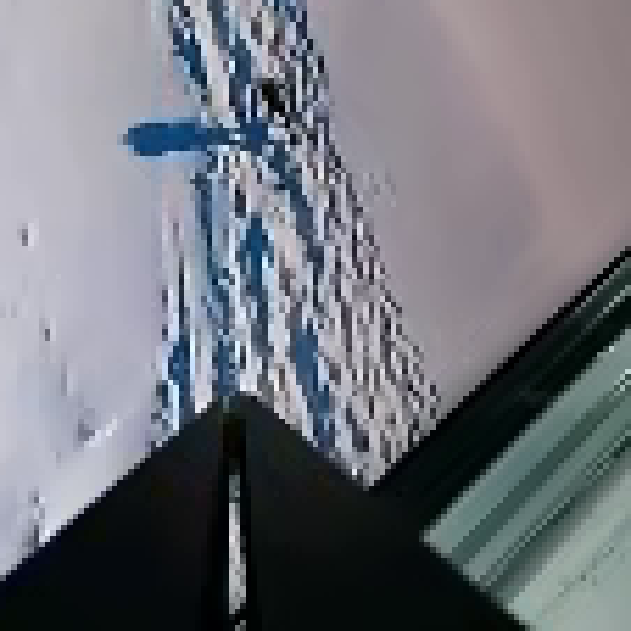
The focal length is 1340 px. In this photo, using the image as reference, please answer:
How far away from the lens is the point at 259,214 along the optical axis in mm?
472

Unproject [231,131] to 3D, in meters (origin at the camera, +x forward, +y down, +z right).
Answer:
(0.471, -0.065, -0.029)

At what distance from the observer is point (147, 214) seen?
0.449m

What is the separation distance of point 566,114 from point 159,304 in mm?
207

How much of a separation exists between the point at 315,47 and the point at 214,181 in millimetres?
70

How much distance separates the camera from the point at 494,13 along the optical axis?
542mm

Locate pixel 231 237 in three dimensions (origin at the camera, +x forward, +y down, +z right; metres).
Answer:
(0.466, -0.027, -0.029)

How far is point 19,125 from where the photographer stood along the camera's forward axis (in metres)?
0.429

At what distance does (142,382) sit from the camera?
17.35 inches

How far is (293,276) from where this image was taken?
1.563 feet

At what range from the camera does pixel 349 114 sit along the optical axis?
49.9 cm

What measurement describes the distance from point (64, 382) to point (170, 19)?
0.134 metres

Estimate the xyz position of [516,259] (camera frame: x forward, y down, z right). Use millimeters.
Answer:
(533, -22, 78)

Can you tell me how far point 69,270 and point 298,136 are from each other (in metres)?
0.104

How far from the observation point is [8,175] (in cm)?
42.5

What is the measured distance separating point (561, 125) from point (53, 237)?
0.230 meters

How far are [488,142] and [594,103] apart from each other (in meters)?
0.062

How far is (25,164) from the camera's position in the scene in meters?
0.428
